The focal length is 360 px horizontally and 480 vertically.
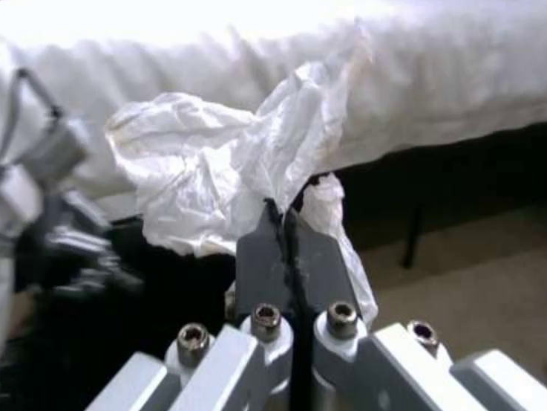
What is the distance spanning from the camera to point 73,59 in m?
0.49

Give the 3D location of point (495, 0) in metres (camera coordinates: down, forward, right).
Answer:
(-0.372, 0.927, 0.536)

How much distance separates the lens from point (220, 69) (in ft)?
1.89

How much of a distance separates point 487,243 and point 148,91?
1.14 m

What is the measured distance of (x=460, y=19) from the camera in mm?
796

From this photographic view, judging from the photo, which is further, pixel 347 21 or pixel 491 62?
pixel 491 62

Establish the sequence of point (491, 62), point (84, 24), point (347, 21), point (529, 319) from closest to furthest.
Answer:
point (84, 24) → point (347, 21) → point (491, 62) → point (529, 319)

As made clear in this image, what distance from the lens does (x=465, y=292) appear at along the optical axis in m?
1.03

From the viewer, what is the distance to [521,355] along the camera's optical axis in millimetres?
874

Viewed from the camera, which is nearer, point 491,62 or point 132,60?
point 132,60

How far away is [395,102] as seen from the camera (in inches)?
29.24

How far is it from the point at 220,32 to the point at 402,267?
77.0cm

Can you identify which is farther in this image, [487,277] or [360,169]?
[487,277]

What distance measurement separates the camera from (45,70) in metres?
0.48

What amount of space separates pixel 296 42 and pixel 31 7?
41.4 centimetres

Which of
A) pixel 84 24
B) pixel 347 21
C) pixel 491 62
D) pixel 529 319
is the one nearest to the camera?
pixel 84 24

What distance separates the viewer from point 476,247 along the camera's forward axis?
1187 millimetres

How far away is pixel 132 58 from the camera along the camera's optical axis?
0.53 m

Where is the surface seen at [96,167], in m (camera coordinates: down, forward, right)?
(-0.043, 0.533, -0.271)

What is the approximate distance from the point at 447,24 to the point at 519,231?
2.547 ft

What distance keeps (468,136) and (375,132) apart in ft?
0.91

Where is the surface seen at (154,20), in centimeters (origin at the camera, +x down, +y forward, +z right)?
(-21.6, 55.7, -18.6)

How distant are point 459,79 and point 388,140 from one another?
0.596 feet
